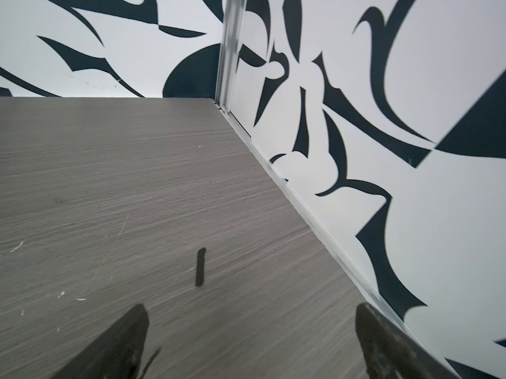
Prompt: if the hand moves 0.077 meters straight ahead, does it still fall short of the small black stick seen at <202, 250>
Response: Yes

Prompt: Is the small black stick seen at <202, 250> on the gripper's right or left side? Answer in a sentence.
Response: It's left for the small black stick seen at <202, 250>.

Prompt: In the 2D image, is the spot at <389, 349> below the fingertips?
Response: Yes.

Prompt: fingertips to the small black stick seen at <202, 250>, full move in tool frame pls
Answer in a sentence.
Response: In gripper coordinates, the offset from the fingertips to the small black stick seen at <202, 250> is 0.072 meters left, 0.087 meters down and 0.135 meters forward.

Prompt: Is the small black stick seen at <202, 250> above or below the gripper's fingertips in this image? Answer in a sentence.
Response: In the image, the small black stick seen at <202, 250> is above the gripper's fingertips.

